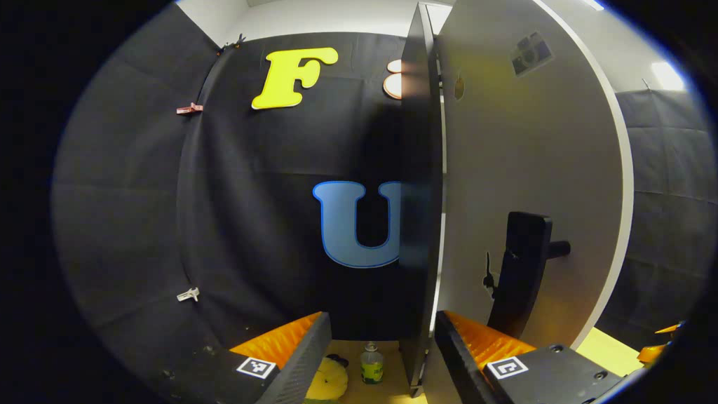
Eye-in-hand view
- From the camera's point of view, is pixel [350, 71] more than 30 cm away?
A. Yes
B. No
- A
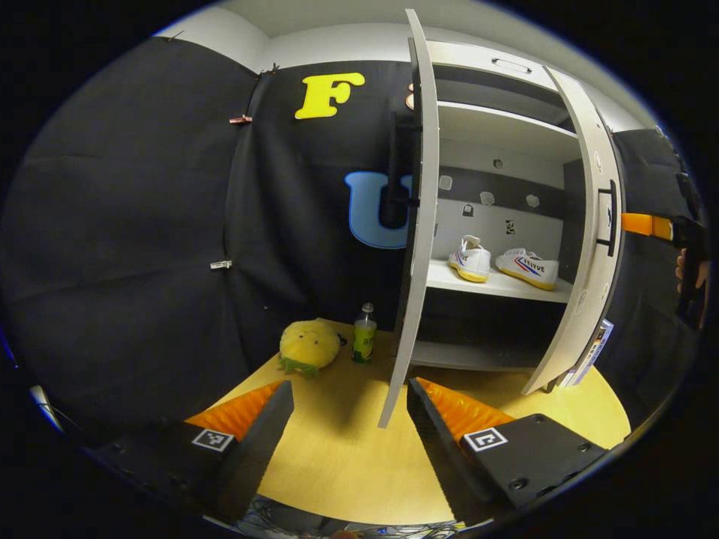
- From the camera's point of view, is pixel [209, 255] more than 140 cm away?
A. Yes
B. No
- B
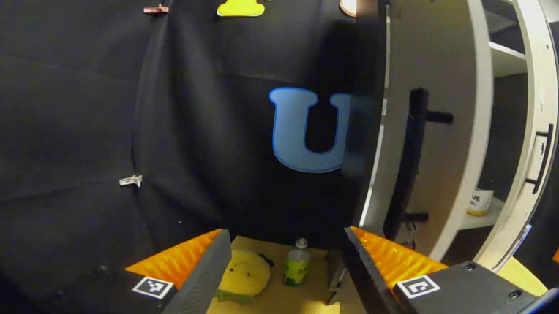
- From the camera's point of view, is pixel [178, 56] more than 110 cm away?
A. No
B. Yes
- A
